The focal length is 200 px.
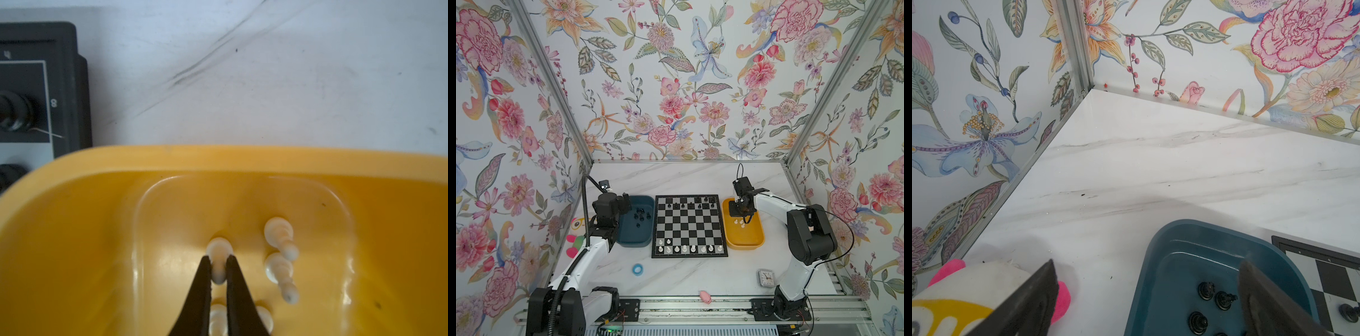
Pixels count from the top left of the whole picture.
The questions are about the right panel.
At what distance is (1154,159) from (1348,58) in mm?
401

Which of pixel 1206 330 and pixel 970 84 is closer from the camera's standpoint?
pixel 1206 330

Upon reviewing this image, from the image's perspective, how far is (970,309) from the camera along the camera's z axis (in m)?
0.177

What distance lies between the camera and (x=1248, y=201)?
318 millimetres

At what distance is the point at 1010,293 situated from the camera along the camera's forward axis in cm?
19.5

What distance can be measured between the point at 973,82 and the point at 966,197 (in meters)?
0.162

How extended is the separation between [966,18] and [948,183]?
208mm

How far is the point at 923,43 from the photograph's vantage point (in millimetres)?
232

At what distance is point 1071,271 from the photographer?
0.865ft

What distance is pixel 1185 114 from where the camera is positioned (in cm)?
44.4

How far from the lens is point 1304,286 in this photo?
0.189 m

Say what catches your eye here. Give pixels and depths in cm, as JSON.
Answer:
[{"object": "teal oblong plastic bin", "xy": [1173, 230], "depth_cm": 23.1}]

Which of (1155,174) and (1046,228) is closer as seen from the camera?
(1046,228)

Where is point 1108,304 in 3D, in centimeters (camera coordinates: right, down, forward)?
(-3.1, 14.8, 24.2)

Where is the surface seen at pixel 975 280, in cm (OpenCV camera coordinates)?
(-14.3, 9.4, 19.3)

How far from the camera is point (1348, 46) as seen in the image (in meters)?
0.327

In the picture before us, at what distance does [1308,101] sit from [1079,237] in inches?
20.52

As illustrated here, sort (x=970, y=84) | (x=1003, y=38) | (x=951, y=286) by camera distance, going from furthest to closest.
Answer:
(x=1003, y=38) → (x=970, y=84) → (x=951, y=286)
